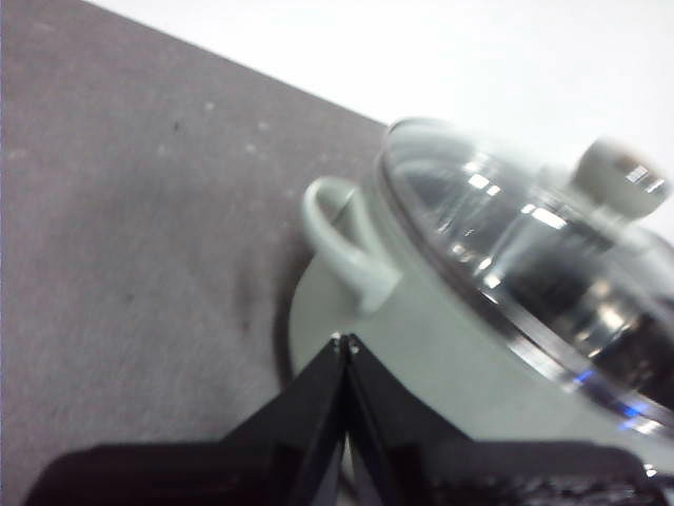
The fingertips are 13.8 centimetres off the work surface.
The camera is 22.6 centimetres above the work surface.
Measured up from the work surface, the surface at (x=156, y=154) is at 0.0 centimetres.
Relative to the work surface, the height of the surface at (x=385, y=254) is 12.3 centimetres.
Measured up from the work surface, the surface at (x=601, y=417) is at 12.8 centimetres.
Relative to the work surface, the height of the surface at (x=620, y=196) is 18.4 centimetres.
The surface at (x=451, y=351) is 11.4 centimetres above the work surface.
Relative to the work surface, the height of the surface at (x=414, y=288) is 12.3 centimetres.
